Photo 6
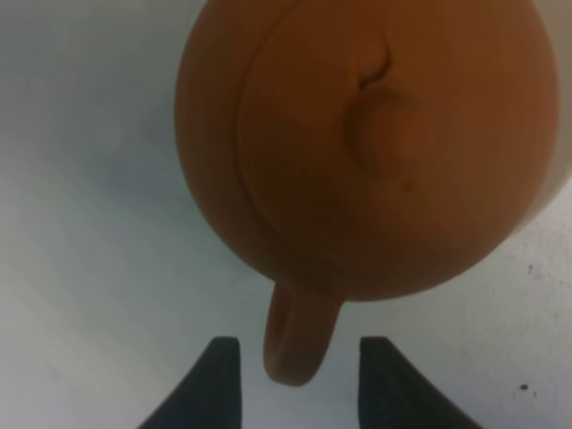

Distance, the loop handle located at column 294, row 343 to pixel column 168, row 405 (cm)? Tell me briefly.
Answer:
Roughly 5 centimetres.
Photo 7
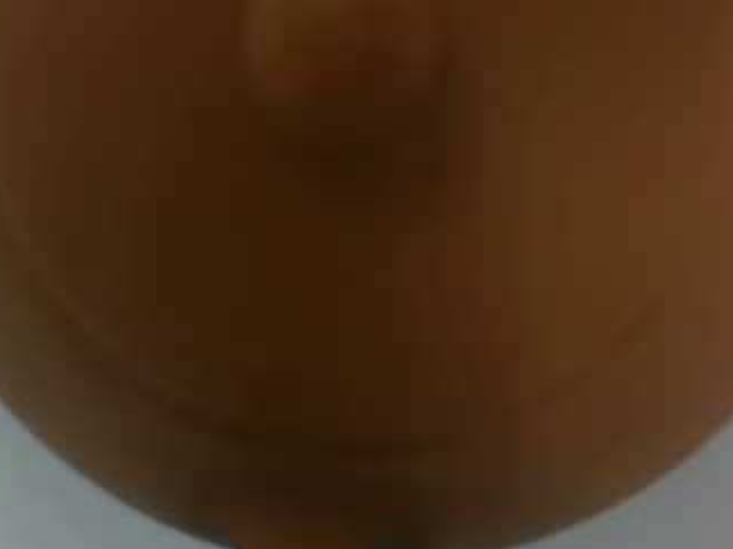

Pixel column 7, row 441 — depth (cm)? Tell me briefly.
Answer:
26 centimetres from the camera.
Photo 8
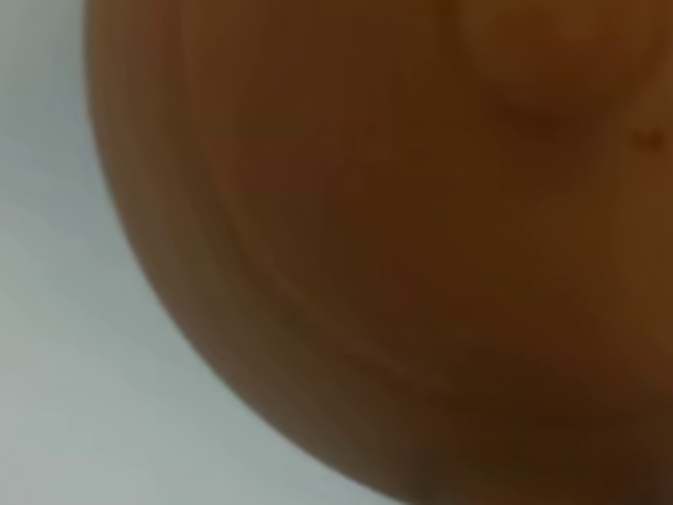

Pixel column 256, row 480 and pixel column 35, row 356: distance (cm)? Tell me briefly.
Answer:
The distance is about 6 centimetres.
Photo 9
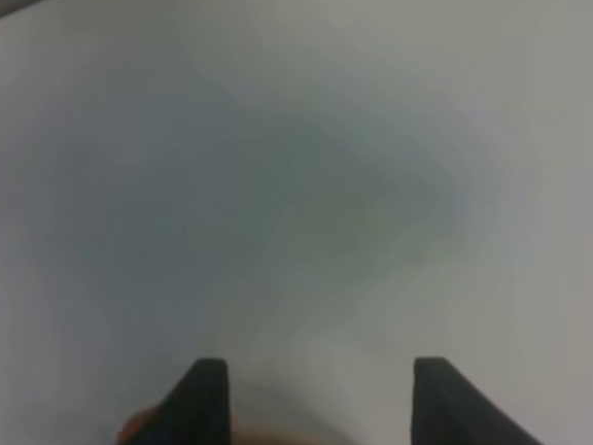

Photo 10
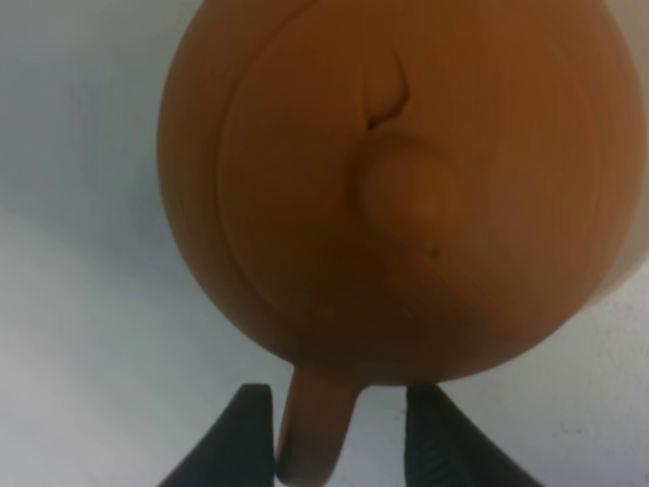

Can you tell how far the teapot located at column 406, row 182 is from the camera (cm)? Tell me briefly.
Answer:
Estimated at 9 centimetres.
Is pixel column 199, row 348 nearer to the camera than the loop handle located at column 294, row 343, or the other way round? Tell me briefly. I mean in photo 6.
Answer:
The closer one is the loop handle located at column 294, row 343.
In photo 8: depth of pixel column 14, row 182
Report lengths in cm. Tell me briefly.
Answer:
Approximately 32 centimetres.
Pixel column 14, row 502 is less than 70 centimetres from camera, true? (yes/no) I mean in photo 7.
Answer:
Yes.
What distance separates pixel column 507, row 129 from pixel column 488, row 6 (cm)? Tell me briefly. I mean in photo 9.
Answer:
Just about 4 centimetres.
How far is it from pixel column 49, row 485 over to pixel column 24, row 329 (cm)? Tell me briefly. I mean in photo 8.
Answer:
Approximately 4 centimetres.
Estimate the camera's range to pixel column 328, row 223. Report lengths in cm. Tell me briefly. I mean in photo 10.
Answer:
About 9 centimetres from the camera.
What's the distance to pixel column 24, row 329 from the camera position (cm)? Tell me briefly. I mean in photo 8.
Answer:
Looks like 34 centimetres.
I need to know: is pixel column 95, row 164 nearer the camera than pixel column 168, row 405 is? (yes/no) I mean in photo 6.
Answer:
No.
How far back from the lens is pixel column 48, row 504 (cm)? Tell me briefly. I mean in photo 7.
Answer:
Estimated at 27 centimetres.
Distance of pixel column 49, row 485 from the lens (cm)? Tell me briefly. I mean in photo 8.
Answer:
36 centimetres, roughly.
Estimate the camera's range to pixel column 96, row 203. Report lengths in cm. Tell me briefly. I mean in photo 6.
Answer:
I'd say 19 centimetres.
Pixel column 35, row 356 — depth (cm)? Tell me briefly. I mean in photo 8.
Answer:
34 centimetres.
